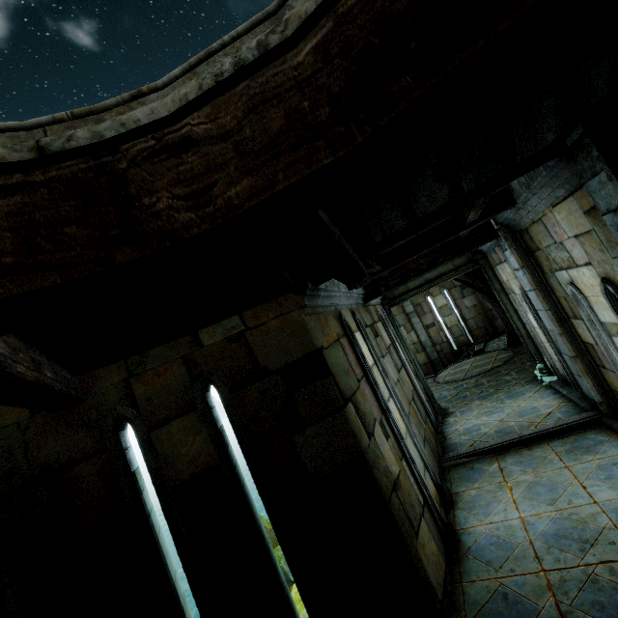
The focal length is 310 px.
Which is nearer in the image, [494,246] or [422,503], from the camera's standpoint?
[422,503]

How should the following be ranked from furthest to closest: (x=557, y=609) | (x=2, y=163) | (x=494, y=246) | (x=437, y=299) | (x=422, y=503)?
(x=437, y=299) → (x=494, y=246) → (x=422, y=503) → (x=557, y=609) → (x=2, y=163)

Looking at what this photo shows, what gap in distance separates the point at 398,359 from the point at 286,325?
494cm

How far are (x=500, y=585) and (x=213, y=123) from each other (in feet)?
17.4

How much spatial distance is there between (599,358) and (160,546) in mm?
6780

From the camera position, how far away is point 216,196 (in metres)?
1.03

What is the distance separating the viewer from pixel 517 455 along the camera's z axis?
586cm

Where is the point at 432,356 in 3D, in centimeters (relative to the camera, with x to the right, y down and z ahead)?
(702, 272, 1761)

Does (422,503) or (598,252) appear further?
(422,503)

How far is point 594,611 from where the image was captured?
2.96 m

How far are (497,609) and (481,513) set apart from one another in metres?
1.61

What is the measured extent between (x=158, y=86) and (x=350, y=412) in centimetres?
350

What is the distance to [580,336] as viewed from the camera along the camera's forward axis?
5355 millimetres

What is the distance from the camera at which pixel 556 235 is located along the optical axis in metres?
4.39

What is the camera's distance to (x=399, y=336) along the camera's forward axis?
383 inches

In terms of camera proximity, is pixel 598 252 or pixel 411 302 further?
pixel 411 302

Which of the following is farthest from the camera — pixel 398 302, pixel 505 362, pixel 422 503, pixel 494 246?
pixel 505 362

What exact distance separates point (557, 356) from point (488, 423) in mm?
2215

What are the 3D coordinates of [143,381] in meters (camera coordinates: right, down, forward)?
(-1.81, 0.80, 3.38)

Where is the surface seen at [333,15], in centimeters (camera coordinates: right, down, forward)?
(7, -89, 94)

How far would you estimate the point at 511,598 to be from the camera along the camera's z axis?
135 inches

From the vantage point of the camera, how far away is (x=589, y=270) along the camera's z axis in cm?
405

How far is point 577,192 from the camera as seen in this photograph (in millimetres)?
3469
